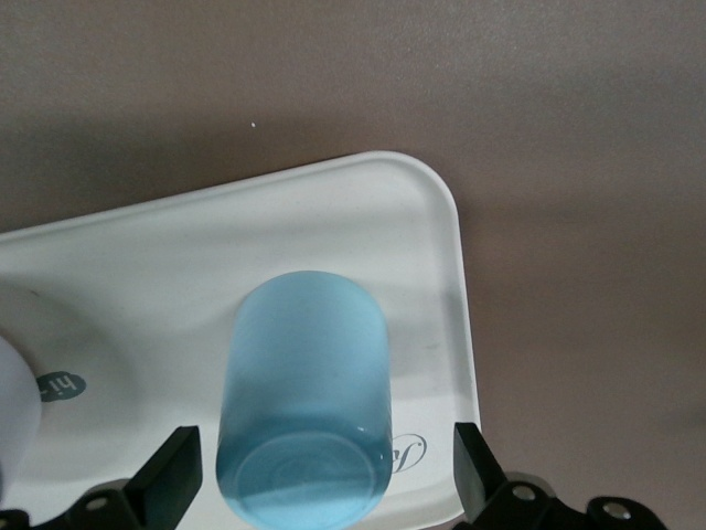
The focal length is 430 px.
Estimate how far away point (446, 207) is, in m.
0.190
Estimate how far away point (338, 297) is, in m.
0.183
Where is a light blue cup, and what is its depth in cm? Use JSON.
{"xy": [305, 458], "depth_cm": 12.7}
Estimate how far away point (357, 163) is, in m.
0.180
